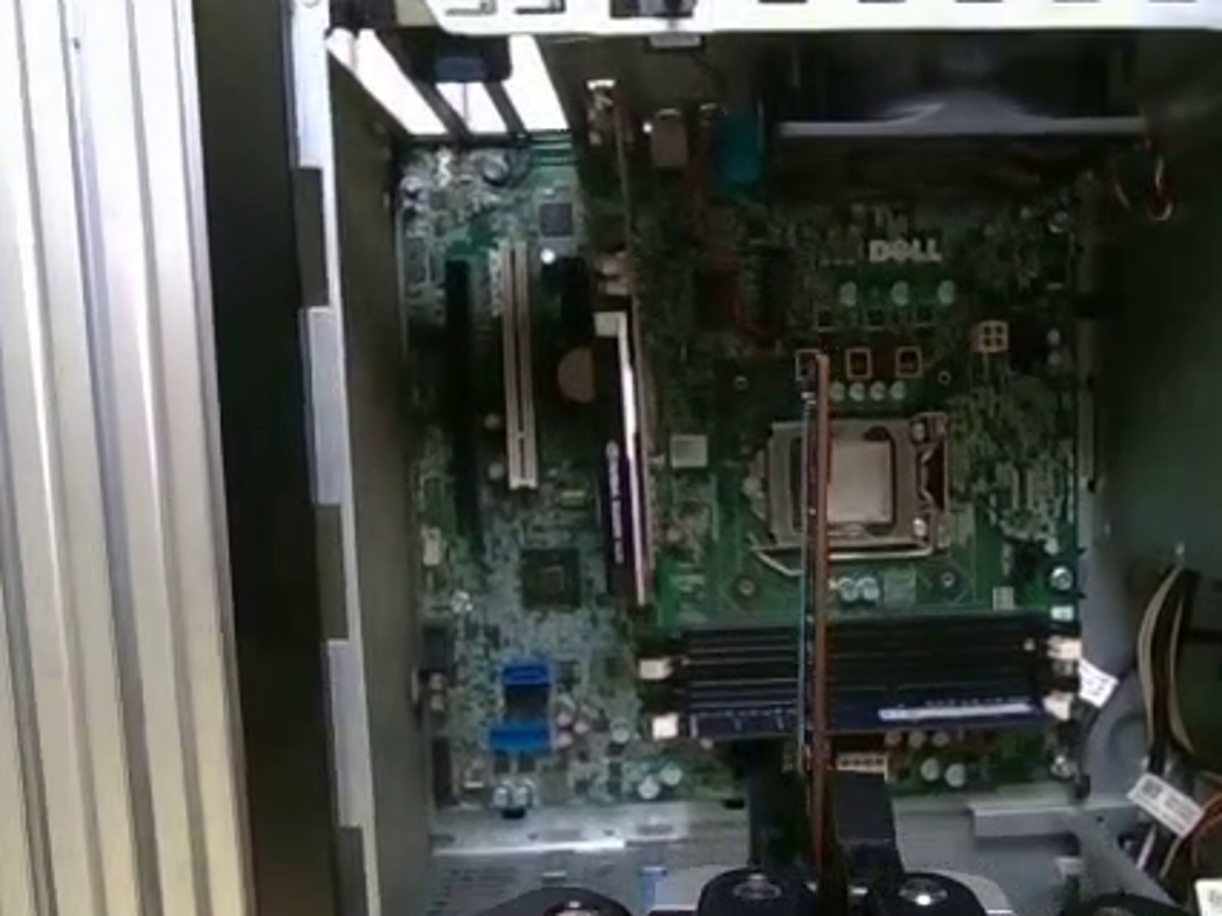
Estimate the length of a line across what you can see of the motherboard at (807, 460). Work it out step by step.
Actual size ≈ 24.4 cm
Edge pixels: (416, 477), (1079, 449)
Size in pixels = √((1079 - 416)² + (477 - 449)²) = 664 px
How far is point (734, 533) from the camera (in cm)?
41.8
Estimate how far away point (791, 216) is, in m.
0.409
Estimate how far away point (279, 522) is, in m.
0.256
